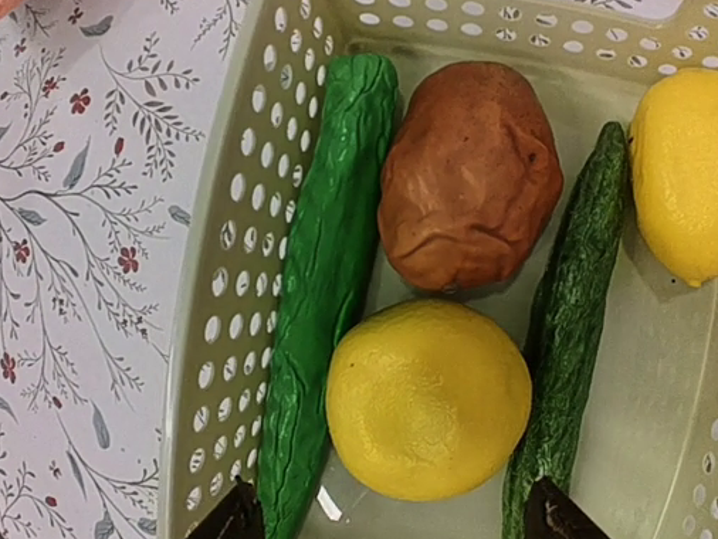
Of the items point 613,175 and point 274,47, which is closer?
point 274,47

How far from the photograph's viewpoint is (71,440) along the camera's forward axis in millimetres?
234

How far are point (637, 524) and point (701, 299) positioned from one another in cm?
10.8

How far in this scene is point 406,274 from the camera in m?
0.162

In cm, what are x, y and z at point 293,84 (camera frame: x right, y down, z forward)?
(-2.5, -6.7, 16.6)

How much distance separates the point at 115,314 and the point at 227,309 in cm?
11.6

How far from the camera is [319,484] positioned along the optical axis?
0.676ft

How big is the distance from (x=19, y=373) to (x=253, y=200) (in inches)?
8.43

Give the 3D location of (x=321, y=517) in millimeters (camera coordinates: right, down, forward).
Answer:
(-19, 115, 205)

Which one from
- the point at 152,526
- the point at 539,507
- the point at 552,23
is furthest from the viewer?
the point at 152,526

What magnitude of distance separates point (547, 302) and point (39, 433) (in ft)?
0.945

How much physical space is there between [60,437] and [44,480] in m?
0.038

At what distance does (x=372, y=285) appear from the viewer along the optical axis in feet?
0.666

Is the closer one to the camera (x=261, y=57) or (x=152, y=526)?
(x=261, y=57)

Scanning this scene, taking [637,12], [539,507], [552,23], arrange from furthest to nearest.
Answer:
[637,12] > [552,23] > [539,507]

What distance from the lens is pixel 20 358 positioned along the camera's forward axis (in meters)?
0.243

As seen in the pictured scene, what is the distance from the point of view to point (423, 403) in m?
0.145

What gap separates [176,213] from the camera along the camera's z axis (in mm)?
225

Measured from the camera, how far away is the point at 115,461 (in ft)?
0.749

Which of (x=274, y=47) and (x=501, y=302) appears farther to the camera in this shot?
(x=501, y=302)

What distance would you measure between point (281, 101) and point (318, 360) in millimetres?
97

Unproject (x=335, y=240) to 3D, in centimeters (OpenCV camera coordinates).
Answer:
(-0.9, -1.1, 18.0)

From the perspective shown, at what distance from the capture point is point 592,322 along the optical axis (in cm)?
16.4
